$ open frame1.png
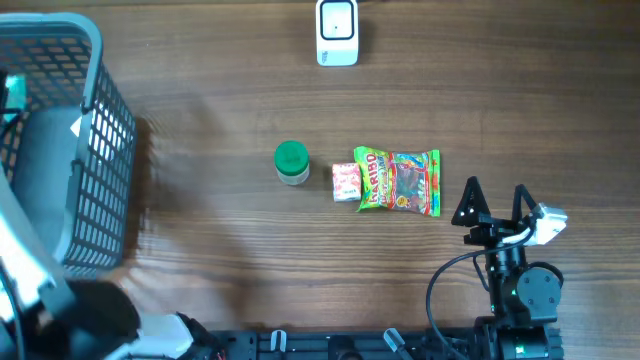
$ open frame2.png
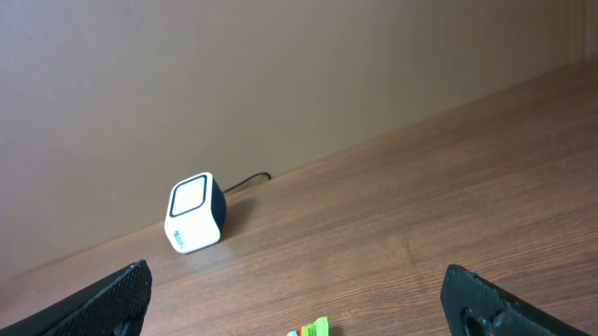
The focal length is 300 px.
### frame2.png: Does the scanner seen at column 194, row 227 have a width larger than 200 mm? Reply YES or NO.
NO.

